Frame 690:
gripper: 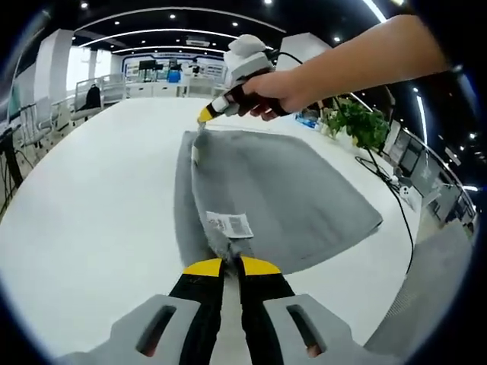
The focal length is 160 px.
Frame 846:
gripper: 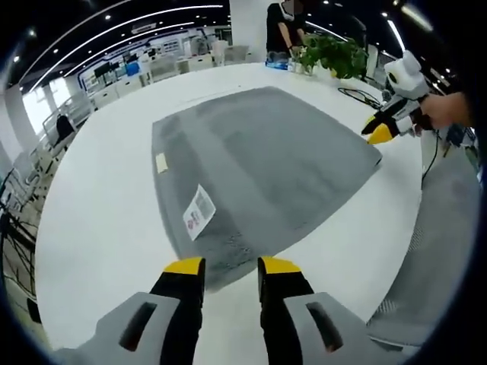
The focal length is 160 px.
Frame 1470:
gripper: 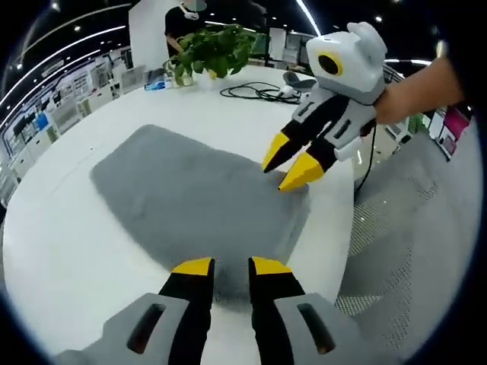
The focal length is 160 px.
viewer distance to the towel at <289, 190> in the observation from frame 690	249 mm
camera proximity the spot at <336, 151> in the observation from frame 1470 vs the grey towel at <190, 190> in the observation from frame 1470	The spot at <336, 151> in the observation from frame 1470
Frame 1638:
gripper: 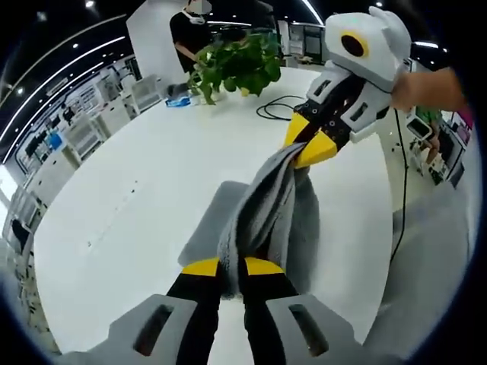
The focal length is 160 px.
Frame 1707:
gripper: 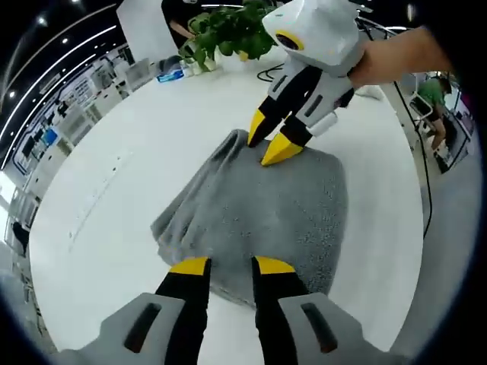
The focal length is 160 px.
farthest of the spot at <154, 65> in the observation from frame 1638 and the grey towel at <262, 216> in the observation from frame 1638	The spot at <154, 65> in the observation from frame 1638
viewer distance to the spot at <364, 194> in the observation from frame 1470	209 mm
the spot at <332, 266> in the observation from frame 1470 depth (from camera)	150 mm
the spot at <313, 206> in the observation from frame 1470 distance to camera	209 mm
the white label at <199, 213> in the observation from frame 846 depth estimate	145 mm
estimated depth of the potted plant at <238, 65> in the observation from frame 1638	448 mm
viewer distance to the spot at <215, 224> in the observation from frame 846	161 mm
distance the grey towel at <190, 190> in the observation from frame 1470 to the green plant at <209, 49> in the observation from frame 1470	564 mm
